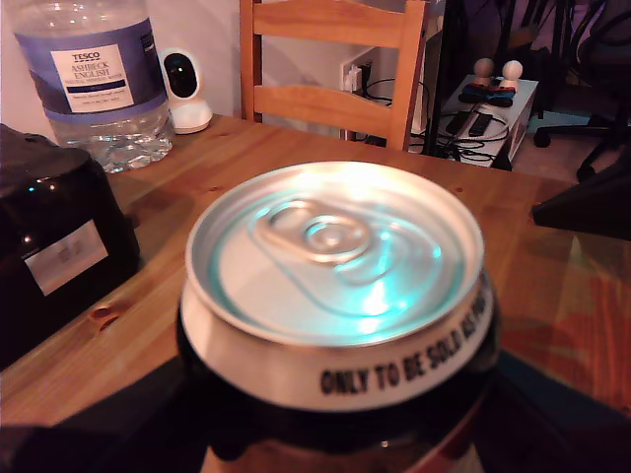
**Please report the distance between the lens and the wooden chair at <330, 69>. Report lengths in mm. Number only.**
1211

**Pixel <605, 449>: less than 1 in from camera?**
No

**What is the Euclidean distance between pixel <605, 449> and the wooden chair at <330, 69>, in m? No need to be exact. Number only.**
1.25

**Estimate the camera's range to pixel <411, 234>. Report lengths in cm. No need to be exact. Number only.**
9

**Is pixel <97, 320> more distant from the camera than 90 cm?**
No

